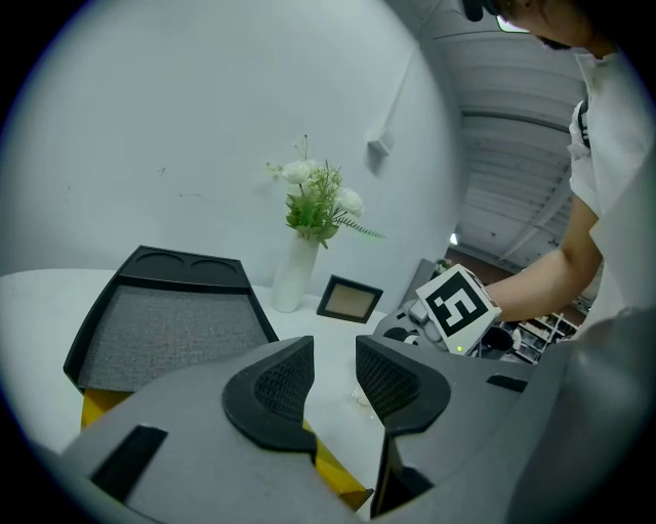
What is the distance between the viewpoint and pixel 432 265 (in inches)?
46.64

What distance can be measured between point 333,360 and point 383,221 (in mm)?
595

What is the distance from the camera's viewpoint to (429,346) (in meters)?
0.162

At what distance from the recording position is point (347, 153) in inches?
16.76

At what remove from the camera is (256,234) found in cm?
36.3

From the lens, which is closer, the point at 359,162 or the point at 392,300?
the point at 359,162

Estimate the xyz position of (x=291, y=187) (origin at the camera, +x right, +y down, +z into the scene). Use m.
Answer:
(-0.065, -0.122, 0.238)

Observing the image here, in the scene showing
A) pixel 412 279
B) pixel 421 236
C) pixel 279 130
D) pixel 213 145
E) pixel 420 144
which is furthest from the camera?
pixel 412 279

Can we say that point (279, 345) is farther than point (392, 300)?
No

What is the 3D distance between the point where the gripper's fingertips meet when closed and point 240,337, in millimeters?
125

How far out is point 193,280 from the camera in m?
0.179

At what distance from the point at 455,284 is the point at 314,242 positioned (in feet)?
0.790

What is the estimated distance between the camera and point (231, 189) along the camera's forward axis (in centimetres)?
28.9

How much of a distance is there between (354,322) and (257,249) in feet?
1.068

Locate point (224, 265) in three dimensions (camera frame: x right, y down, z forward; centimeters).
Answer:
(-20.3, 0.8, 26.4)

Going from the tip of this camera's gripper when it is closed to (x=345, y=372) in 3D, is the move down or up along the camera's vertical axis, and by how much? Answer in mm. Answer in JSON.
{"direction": "down", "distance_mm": 139}

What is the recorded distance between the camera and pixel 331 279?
14.28 inches

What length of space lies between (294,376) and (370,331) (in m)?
0.375

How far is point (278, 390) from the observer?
61mm

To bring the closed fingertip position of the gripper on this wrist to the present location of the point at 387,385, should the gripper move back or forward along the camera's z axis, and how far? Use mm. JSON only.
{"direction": "back", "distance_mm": 49}

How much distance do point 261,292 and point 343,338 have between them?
232mm

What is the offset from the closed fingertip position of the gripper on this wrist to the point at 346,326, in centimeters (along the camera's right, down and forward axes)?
(3.3, 11.5, 26.9)

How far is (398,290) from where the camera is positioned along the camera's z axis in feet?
3.580

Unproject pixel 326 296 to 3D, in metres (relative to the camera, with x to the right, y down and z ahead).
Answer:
(-0.011, 0.085, 0.372)

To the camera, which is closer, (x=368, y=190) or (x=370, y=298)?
(x=370, y=298)

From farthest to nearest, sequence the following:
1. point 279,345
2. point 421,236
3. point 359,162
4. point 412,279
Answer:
point 412,279 → point 421,236 → point 359,162 → point 279,345

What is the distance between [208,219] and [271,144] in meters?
0.222
